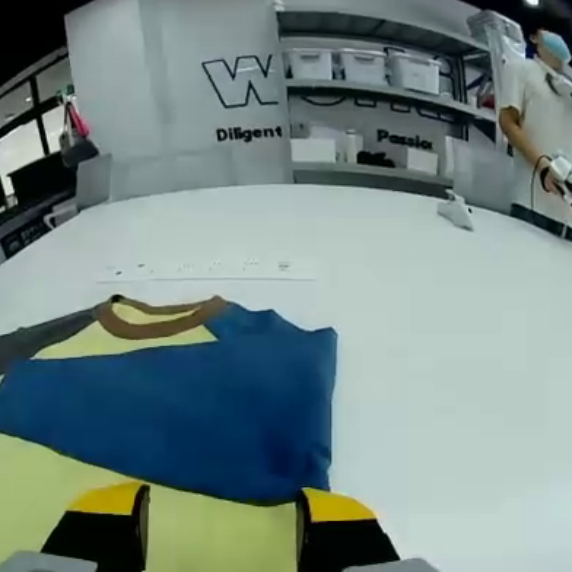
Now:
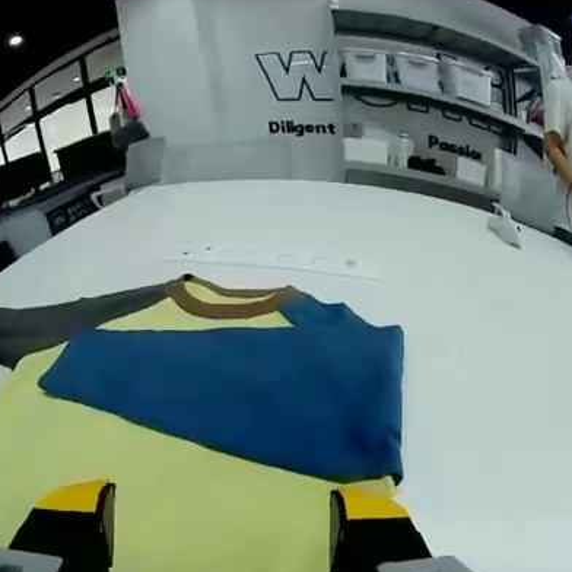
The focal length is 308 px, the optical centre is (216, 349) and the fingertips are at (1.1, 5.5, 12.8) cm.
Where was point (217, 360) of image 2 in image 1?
[141, 382]
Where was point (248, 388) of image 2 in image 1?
[170, 410]
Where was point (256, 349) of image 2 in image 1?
[179, 367]
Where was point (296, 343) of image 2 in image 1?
[221, 357]
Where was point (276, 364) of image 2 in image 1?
[196, 382]
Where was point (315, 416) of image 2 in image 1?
[238, 434]
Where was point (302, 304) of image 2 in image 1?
[228, 314]
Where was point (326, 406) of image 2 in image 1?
[249, 423]
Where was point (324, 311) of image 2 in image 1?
[251, 320]
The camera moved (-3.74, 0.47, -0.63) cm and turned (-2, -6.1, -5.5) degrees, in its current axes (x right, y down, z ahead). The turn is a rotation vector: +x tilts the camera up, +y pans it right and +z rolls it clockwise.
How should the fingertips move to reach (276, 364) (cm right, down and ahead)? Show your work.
Match in image 1: (196, 382)
Lens distortion: small
Corrected for the turn = (196, 382) rotated by (2, 6.1, 5.5) degrees = (226, 371)
Shift in x = 226 − 276 = -50 px
Pixels from centre = 226 − 216 = 10 px
Depth = (focal length × move right − pixels from centre × move ahead) ÷ shift = (308 × (-3.74) − 10 × (-0.63)) ÷ (-50) = (-1151.92 − (-6.3)) ÷ (-50) = -1145.62 ÷ (-50) = 22.9 cm
Right of the camera = (x − centre x) × depth ÷ focal length = (276 − 216) × 22.9 ÷ 308 = 4.5 cm
Down from the camera = (y − centre y) × depth ÷ focal length = (364 − 349) × 22.9 ÷ 308 = 1.1 cm
Offset = (right, down, depth) − fingertips = (4.5, 1.1, 22.9) − (1.1, 5.5, 12.8) = (3.4, -4.4, 10.1) cm
Would closing now pinch that exact spot? no
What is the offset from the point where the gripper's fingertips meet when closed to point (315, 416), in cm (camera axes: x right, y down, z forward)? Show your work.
Match in image 1: (238, 434)
Lens distortion: too large to triangulate
Depth by eye ≈ 18.9 cm
Right of the camera ≈ 6.5 cm
Down from the camera ≈ 4.4 cm
Offset = (right, down, depth) − fingertips = (6.5, 4.4, 18.9) − (1.1, 5.5, 12.8) = (5.4, -1.1, 6.1) cm
Would closing now pinch that exact spot? no
